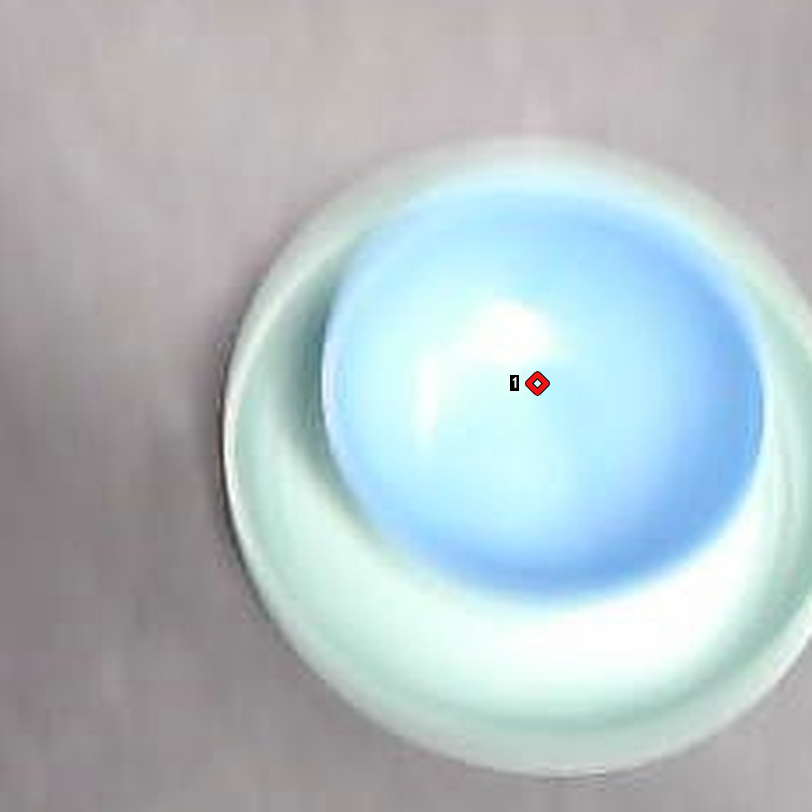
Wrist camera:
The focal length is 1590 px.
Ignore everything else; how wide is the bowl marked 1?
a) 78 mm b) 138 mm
b
